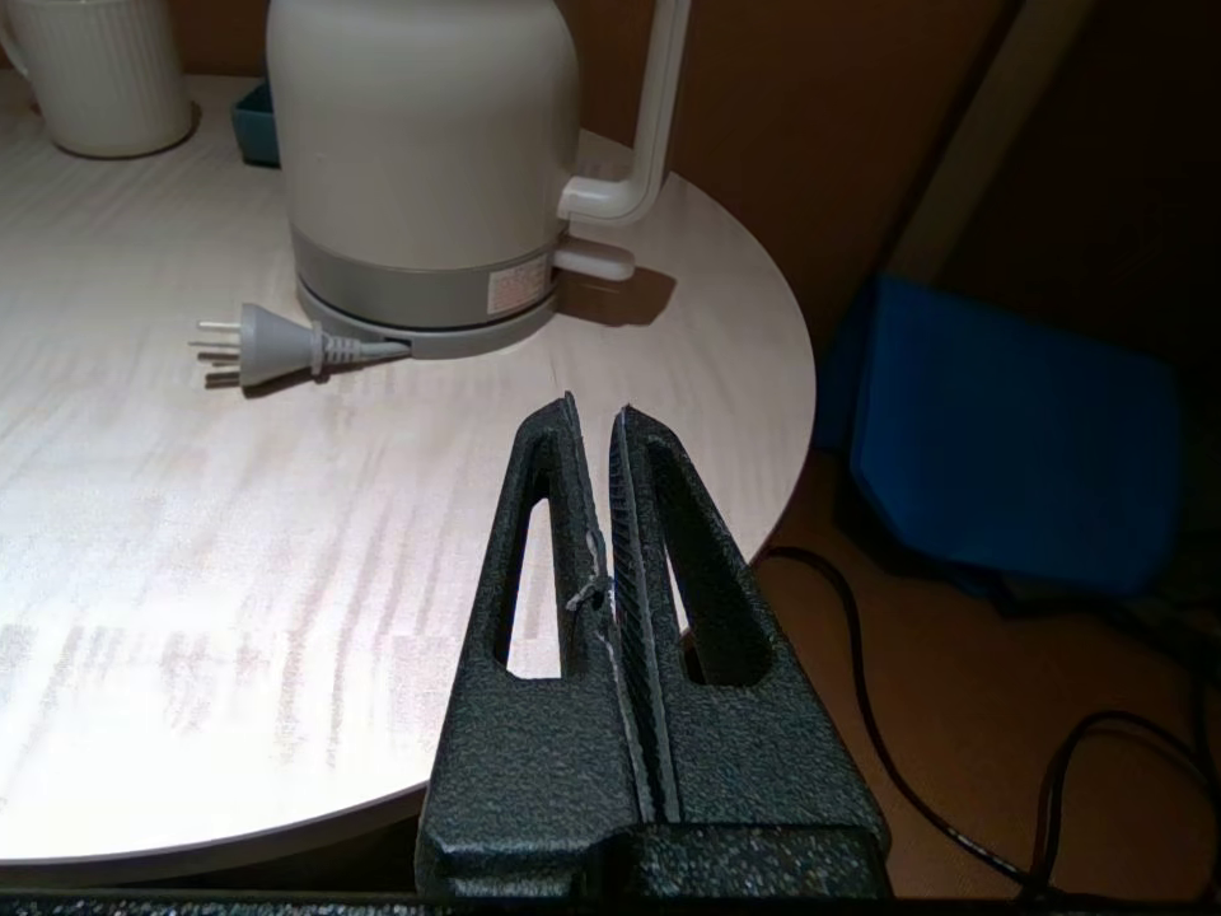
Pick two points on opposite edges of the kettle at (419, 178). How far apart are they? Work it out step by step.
Actual size ~ 16.7 cm
Opposite edges: (285, 178), (662, 178)
Apparent size = 662 - 285 = 377 px
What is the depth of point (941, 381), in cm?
68.9
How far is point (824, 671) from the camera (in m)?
0.61
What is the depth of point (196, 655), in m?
0.27
